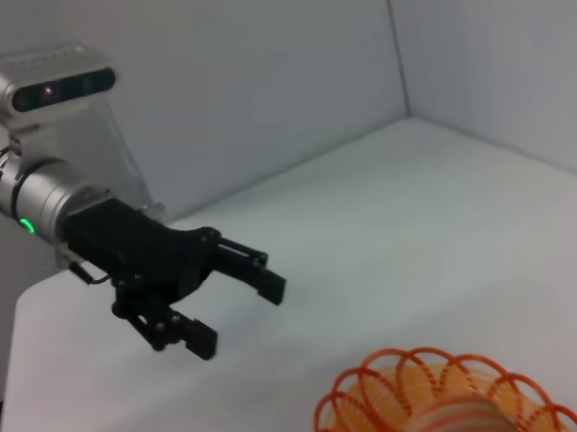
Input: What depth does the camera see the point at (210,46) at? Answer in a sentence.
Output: Its depth is about 71.1 cm.
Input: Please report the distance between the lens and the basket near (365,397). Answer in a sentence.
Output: That's 38.5 cm.
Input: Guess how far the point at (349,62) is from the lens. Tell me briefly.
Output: 78.6 cm from the camera.
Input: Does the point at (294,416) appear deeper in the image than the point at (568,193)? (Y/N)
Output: N
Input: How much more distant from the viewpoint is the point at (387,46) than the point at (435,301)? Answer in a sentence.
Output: It's 32.3 cm deeper.
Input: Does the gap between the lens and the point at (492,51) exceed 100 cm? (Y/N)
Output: N
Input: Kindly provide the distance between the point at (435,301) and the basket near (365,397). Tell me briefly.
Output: Roughly 12.1 cm in a straight line.
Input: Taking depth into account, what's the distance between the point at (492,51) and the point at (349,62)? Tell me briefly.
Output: Estimated: 22.1 cm.
